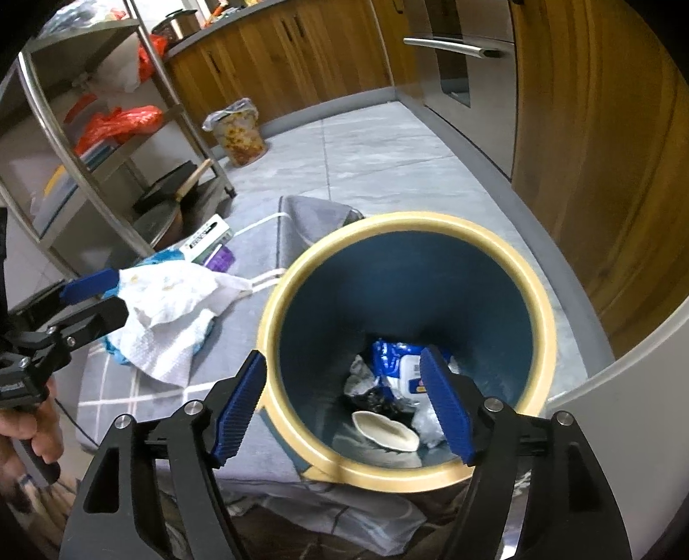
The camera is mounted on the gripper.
How much more distant from the viewpoint is the surface at x=532, y=148 than the crushed white cup near x=386, y=430? Tell me briefly.
Just about 5.7 cm.
What is the depth value of the round bin near x=549, y=346? Tell me briefly.
About 15.5 cm.
depth check: the surface at x=369, y=62 beyond the crumpled white paper towel near x=166, y=311? Yes or no?
Yes
does the blue-and-white wrapper near x=399, y=367 sit further than 60 cm away from the lens
Yes or no?
No
what's the gap in depth from the surface at x=500, y=271 to the surface at x=386, y=189
Tell me briefly.
Looks like 52.0 cm.
Of the two, the surface at x=230, y=129 and the surface at x=207, y=313, which one is farther back? Answer in a sentence.
The more distant is the surface at x=230, y=129.
